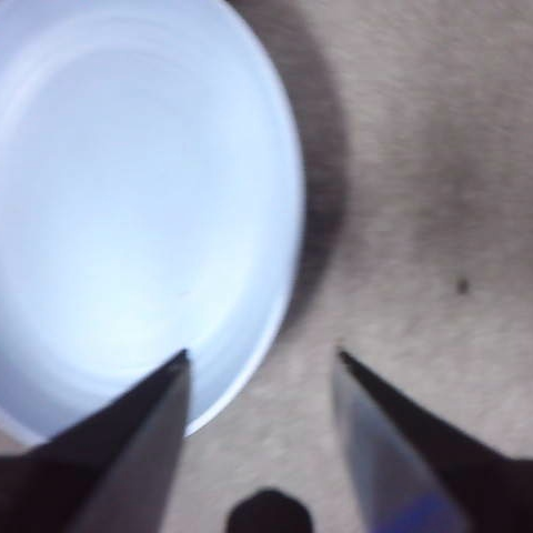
- left/right distance from the fingertips to the plate at column 106, row 189
- 7.2 cm left to line up with the plate at column 106, row 189.
- How far should the fingers shift up or down, in the wrist frame, to be in line with the plate at column 106, row 189?
- Should be 2.1 cm up.
- How far ahead of the fingertips, along the approach axis, is the plate at column 106, row 189?
- About 12.2 cm, forward only.
